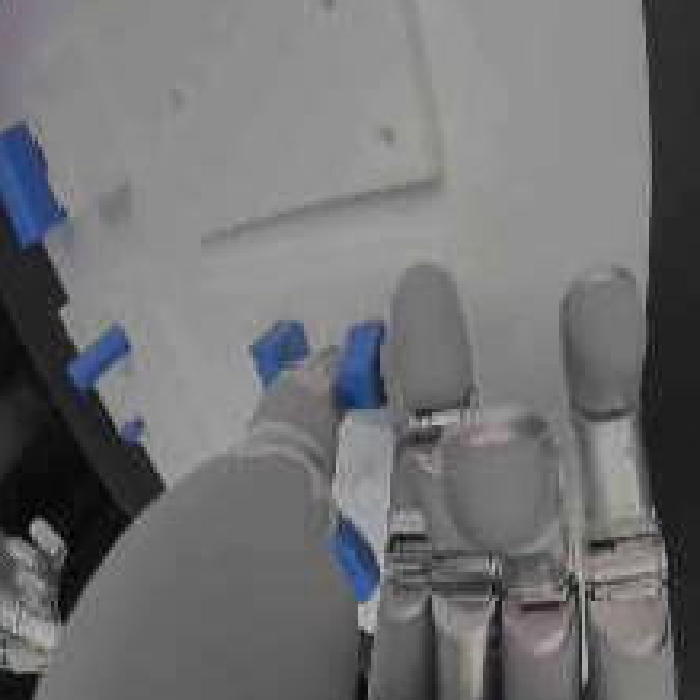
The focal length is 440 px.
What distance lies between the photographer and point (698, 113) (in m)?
0.08

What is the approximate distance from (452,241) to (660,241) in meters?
0.06

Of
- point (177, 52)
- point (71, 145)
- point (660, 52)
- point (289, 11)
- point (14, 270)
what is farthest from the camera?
point (14, 270)

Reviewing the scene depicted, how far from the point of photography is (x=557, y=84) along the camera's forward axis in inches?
3.70

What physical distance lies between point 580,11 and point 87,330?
0.33m

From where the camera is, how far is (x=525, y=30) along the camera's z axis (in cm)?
9.3

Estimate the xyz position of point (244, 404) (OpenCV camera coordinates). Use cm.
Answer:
(-5.5, 2.2, 22.6)

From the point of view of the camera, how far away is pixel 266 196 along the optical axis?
14.5cm

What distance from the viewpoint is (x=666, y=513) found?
12.2 cm

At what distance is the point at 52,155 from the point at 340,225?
19.0cm

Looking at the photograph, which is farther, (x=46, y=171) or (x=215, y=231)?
(x=46, y=171)

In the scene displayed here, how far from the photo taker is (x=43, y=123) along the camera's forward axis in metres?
0.21

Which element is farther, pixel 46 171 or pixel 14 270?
pixel 14 270

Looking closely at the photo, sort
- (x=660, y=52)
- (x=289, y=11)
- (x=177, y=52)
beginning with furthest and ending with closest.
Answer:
(x=177, y=52) > (x=289, y=11) > (x=660, y=52)

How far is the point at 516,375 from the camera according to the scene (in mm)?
132

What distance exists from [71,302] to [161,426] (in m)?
0.11

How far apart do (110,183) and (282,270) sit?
0.334 feet

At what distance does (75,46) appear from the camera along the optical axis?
17.3 cm

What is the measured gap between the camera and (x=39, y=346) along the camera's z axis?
0.50 meters

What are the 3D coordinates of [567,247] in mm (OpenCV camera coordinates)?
(57, -24, 109)

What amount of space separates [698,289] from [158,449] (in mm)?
357

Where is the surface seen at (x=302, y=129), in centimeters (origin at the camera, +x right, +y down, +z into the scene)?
(-1.4, -5.3, 12.6)

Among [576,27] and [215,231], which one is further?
[215,231]
